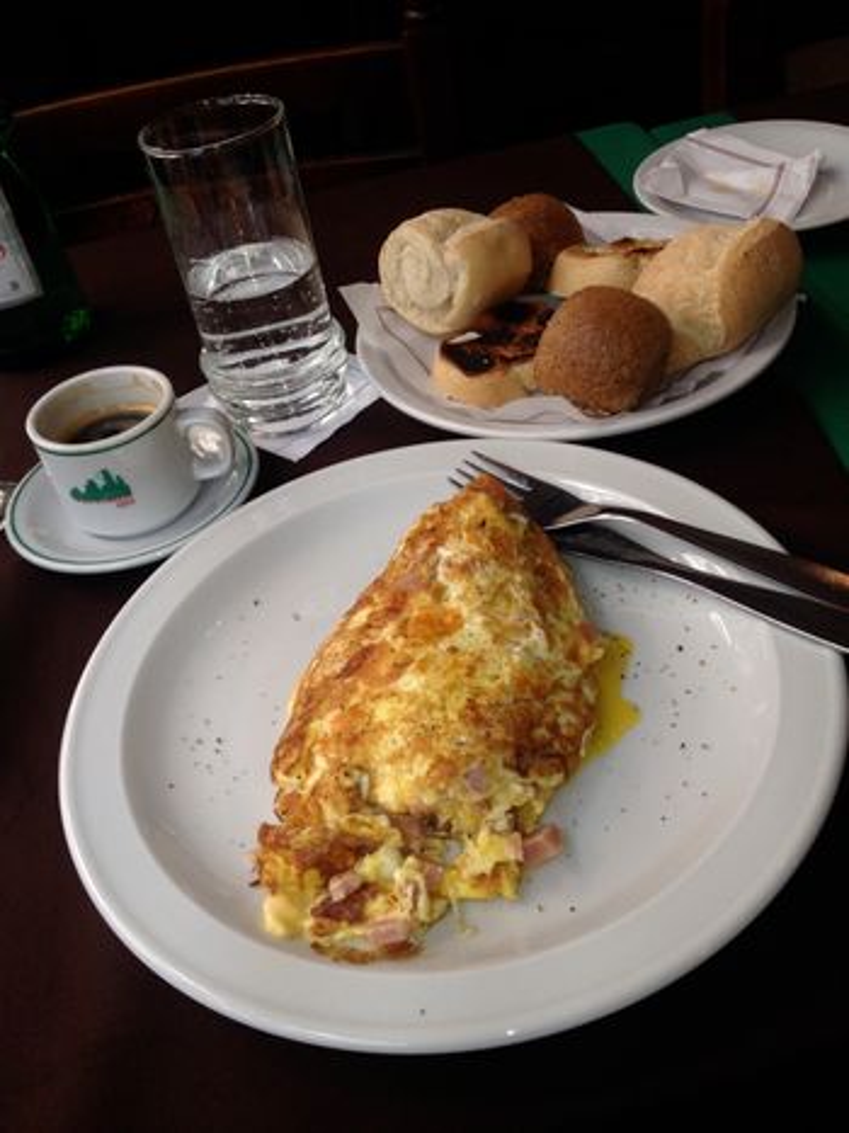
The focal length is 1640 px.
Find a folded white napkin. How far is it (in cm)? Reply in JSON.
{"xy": [318, 430], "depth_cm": 71.0}
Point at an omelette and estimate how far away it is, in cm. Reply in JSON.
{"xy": [430, 733], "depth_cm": 54.4}
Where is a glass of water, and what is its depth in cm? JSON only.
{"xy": [248, 260], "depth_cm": 73.6}
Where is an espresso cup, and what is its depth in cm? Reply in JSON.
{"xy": [127, 450], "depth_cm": 63.8}
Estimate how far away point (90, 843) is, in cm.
52.8
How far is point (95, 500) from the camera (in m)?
0.648
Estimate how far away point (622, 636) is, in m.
0.588
